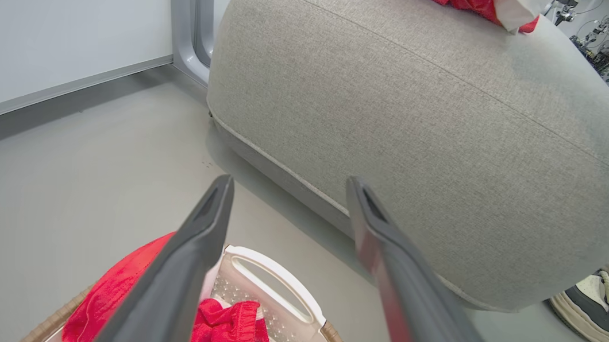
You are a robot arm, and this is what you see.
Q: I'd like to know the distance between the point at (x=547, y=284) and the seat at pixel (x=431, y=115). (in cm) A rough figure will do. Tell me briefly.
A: That's roughly 23 centimetres.
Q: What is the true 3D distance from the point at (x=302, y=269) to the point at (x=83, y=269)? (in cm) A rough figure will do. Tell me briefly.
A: 31 centimetres or so.
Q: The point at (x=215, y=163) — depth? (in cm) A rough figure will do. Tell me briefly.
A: About 53 centimetres from the camera.
